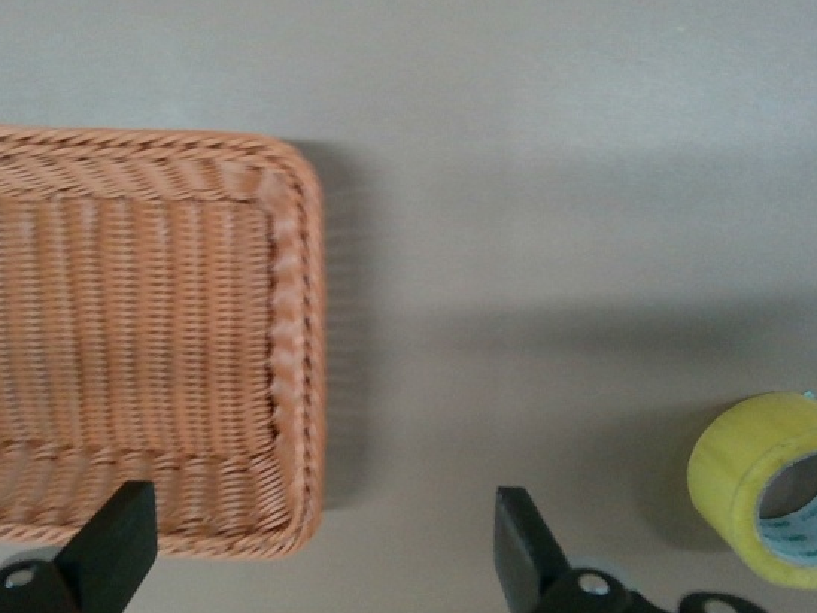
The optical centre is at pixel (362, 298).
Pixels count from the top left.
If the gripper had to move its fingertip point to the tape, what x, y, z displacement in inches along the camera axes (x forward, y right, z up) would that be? [7.1, 9.8, -0.9]
